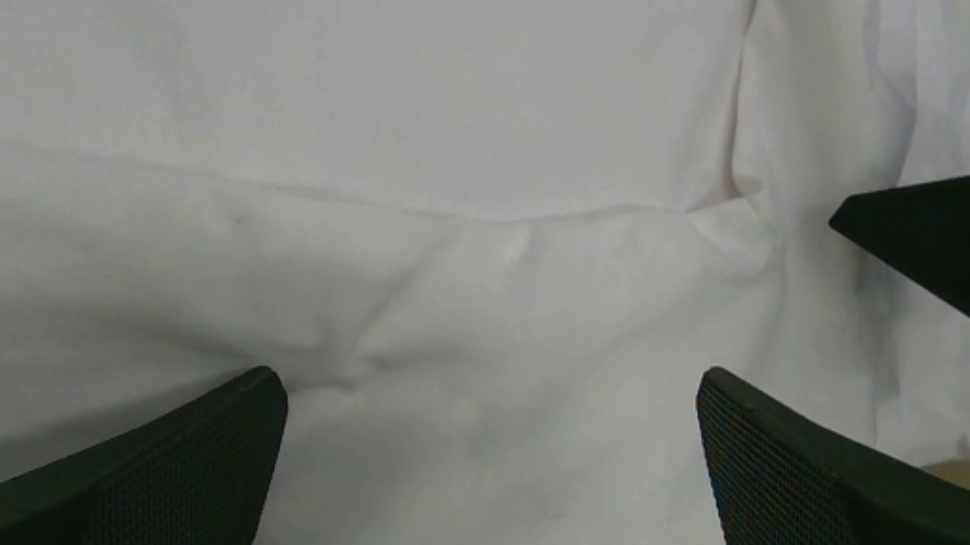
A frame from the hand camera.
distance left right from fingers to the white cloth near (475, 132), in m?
left 0.004

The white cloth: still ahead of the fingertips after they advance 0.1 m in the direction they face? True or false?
false

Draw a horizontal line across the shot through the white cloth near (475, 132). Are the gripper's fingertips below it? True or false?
true

